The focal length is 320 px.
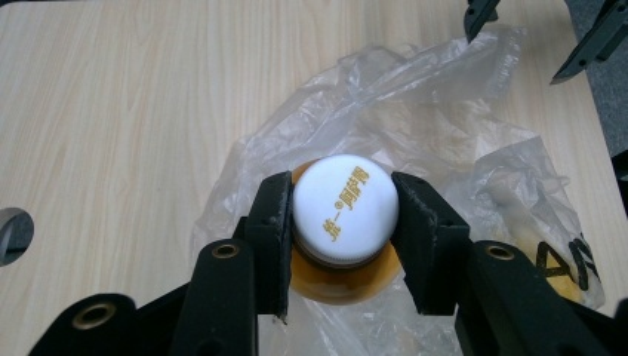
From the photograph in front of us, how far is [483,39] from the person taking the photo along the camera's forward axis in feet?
0.980

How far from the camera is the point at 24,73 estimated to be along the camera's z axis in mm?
319

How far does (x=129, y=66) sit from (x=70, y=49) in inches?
2.74

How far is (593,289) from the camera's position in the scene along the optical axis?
0.184 meters

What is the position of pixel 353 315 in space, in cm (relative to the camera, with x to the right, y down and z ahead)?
(2.9, 10.2, 24.0)

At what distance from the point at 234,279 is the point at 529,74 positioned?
0.343 metres

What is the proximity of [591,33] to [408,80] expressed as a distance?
0.475 feet

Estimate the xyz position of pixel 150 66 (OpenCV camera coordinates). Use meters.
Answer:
(-0.162, -0.111, 0.315)

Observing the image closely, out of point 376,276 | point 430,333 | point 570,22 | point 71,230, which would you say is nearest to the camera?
point 376,276

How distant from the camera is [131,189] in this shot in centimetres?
27.9

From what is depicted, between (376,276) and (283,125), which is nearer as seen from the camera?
(376,276)

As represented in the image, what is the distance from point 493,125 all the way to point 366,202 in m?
0.247

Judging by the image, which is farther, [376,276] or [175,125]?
[175,125]

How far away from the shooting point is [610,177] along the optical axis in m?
0.269

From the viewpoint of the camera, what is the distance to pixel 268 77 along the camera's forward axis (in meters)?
0.306

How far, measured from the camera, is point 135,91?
0.307 m

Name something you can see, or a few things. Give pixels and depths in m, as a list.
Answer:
- white cap (342, 212): 0.089 m

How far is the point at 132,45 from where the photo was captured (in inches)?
12.74
